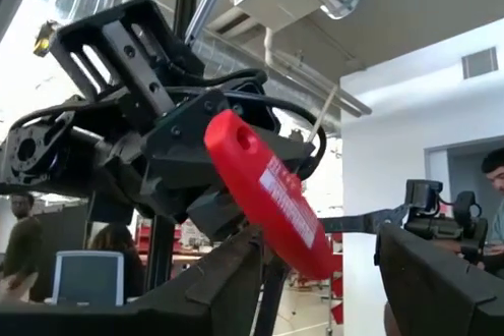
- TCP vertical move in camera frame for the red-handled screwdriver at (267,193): up
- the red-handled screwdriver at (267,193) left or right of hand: left
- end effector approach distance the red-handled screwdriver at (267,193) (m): 0.005
